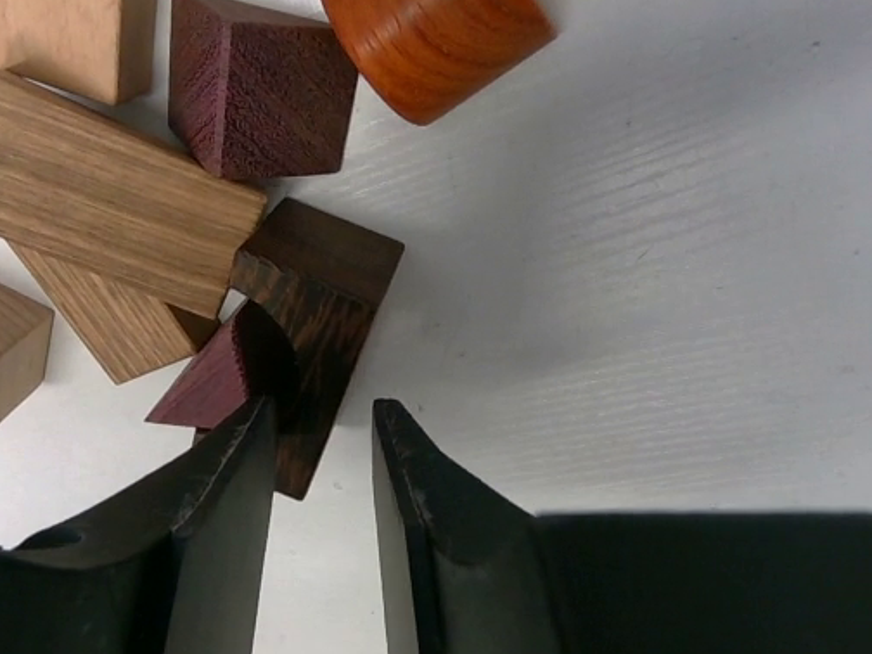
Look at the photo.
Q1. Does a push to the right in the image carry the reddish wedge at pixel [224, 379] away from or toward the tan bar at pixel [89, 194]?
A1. Away from.

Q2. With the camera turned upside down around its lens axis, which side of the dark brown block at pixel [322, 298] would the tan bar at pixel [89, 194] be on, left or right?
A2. Right.

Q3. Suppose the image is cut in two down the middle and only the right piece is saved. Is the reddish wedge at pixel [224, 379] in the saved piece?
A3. No.

